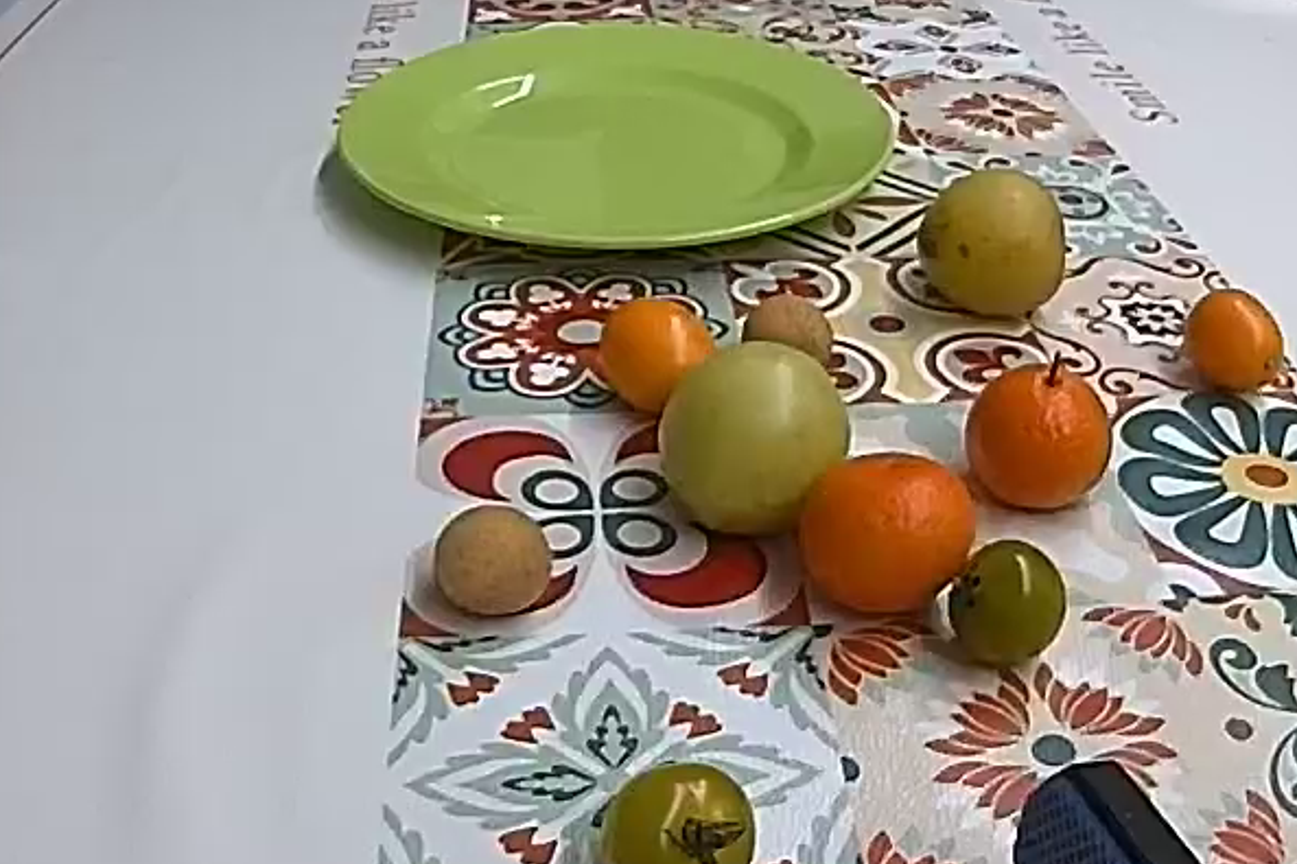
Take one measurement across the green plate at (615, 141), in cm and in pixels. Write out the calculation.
Actual span ≈ 21.7 cm
Opposite edges: (340, 136), (891, 136)
Apparent span = 891 - 340 = 551 px
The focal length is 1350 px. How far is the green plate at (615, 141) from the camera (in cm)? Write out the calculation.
Distance = focal length · actual span / apparent span = 1350 · 21.7 / 551 = 53.2 cm
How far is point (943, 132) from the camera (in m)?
0.550
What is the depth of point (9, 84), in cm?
67.4
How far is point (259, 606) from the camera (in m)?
0.329
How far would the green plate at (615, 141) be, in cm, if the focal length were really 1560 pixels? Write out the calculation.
Distance = focal length · actual span / apparent span = 1560 · 21.7 / 551 = 61.4 cm
